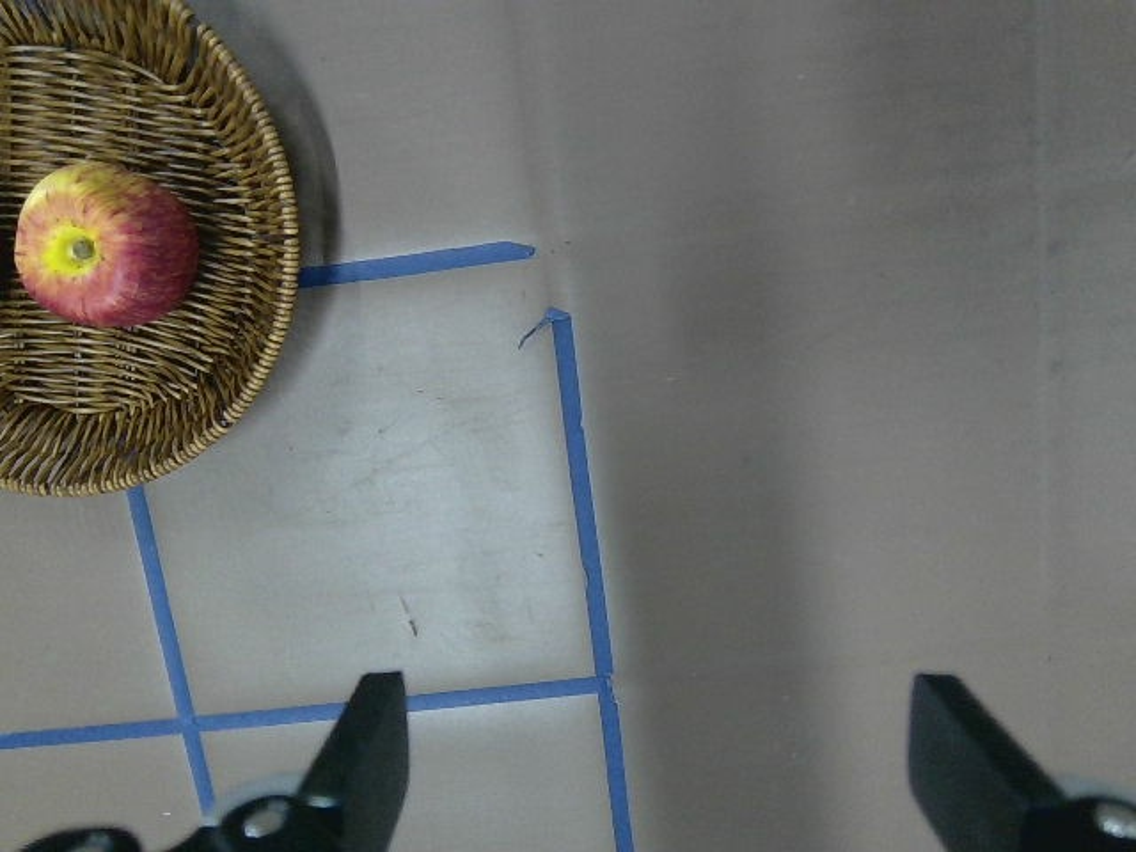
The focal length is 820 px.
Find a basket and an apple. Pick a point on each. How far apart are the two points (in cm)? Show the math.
Basket: at (231, 373), depth: about 40.4 cm
Apple: at (102, 245), depth: about 34.5 cm
Offset across the image: about 5.9 cm
Depth offset = 40.4 - 34.5 = 5.9 cm
Distance = sqrt(offset across the image^2 + depth offset^2) = sqrt(5.9^2 + 5.9^2) = 8.3 cm
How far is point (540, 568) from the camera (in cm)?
43.7
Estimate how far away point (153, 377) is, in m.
0.418
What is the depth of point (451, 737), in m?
0.456
